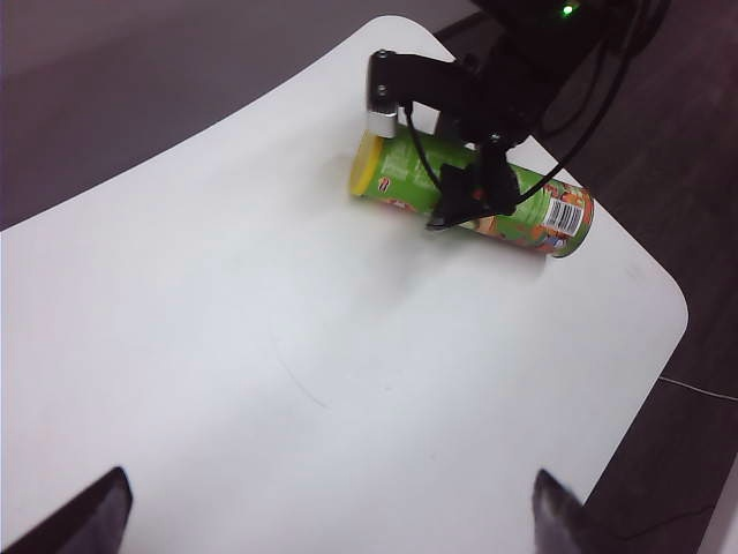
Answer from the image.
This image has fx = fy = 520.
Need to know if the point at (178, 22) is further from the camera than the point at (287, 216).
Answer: Yes.
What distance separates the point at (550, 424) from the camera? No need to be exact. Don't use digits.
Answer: Forty-four centimetres.
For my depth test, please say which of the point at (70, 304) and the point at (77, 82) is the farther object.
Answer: The point at (77, 82).
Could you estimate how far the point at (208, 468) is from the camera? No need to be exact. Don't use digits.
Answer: Thirty-four centimetres.
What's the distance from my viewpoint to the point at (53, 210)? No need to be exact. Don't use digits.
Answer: Thirty-eight centimetres.
